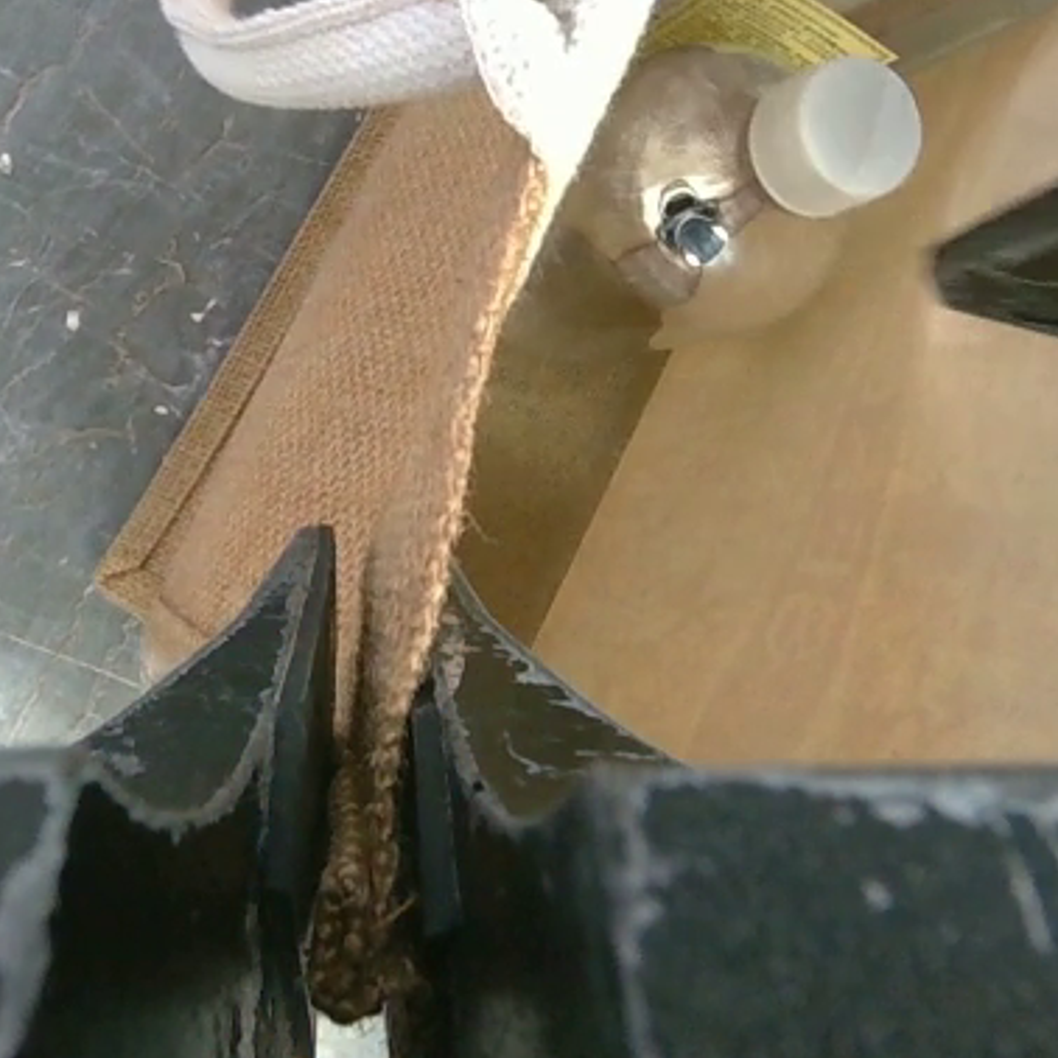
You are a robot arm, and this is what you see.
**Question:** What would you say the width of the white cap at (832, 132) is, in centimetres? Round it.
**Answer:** 4 centimetres

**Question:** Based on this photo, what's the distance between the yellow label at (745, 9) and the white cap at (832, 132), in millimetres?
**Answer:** 82 millimetres

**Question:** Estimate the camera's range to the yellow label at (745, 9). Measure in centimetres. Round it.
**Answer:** 28 centimetres

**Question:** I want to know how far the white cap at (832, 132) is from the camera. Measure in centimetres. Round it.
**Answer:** 22 centimetres

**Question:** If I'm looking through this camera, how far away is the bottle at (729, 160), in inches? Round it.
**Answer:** 10 inches

